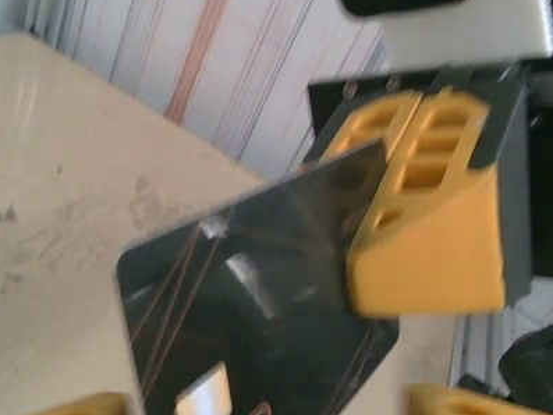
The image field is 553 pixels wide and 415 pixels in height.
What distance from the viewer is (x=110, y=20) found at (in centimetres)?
79.9

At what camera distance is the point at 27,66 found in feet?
2.294

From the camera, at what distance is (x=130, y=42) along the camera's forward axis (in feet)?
2.632

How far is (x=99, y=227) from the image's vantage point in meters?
0.514

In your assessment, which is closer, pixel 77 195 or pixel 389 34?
pixel 389 34

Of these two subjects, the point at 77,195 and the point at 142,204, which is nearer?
the point at 77,195

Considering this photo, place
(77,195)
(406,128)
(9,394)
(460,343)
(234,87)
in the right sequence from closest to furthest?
(406,128) < (9,394) < (77,195) < (460,343) < (234,87)

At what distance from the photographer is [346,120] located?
15.8 centimetres

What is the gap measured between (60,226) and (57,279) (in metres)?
0.068

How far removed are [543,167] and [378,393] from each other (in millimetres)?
381

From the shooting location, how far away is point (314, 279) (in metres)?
0.106

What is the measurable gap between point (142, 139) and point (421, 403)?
2.070 ft

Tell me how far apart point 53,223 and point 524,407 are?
42.4 centimetres

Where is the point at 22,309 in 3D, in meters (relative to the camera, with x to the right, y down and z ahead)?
(-0.193, 0.078, 0.404)

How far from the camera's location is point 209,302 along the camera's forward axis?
3.30 inches

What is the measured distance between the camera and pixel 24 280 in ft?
1.399

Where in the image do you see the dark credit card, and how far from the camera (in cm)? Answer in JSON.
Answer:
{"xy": [237, 369], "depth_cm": 8.9}

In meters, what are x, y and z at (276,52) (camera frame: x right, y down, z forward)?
(0.000, -0.209, 0.734)
